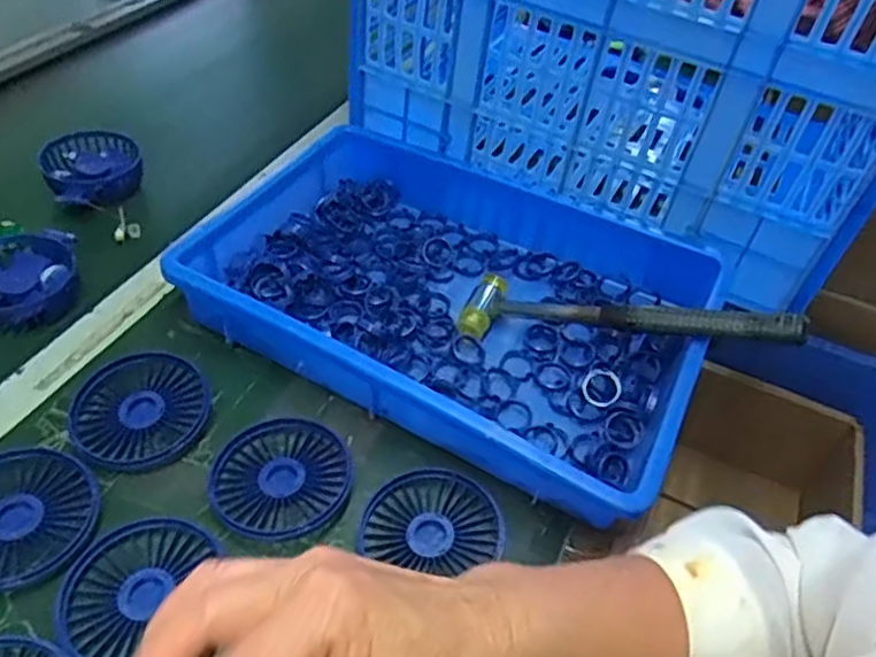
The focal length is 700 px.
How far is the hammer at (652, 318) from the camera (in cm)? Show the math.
Edges: (459, 312), (807, 318)
True size parallel to the image plane ≈ 24.9 cm
Size in the image = √((807 - 459)² + (318 - 312)²) = 348 px
Distance = focal length · true size / size in the image = 700 · 24.9 / 348 = 50.1 cm
